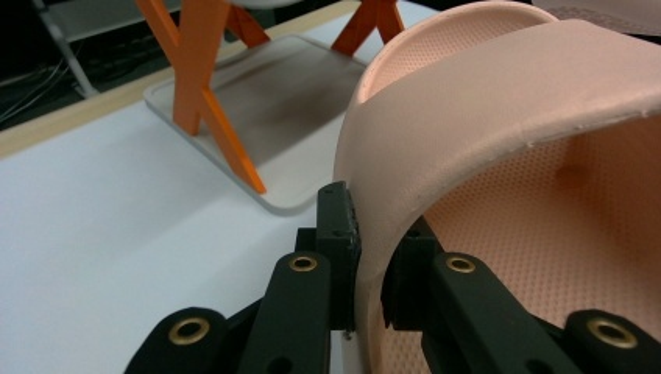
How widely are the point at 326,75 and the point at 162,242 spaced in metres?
0.270

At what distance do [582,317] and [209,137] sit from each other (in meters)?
0.323

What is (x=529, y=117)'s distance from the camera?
0.207 ft

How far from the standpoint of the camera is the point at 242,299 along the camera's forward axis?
0.230 meters

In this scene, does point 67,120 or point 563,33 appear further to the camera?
point 67,120

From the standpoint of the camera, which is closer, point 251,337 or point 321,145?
point 251,337

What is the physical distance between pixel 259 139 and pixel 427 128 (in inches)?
10.83

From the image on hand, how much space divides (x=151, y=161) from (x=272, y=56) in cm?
21.7

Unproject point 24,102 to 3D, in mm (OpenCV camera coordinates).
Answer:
(-1420, -396, 1558)

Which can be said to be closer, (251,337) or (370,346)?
(251,337)

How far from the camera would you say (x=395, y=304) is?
0.261 ft

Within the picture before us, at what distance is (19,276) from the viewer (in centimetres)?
24.0

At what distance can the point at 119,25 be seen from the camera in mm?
1583

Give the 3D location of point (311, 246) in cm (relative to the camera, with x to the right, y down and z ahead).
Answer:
(-0.5, 1.5, 8.7)

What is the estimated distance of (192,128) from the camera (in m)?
0.314

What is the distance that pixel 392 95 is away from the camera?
0.311 feet

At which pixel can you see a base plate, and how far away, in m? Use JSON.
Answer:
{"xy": [258, 100], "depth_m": 0.380}

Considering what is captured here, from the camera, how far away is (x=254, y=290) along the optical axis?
0.235 m
